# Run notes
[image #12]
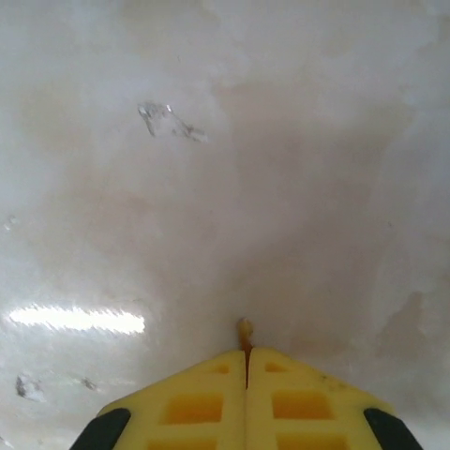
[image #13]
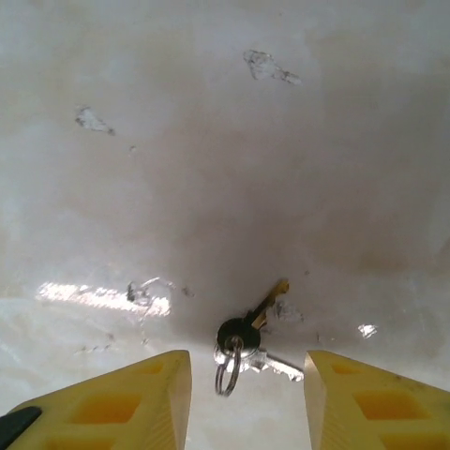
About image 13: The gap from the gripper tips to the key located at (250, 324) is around 2.2cm.
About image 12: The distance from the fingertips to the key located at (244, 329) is 1.0cm.
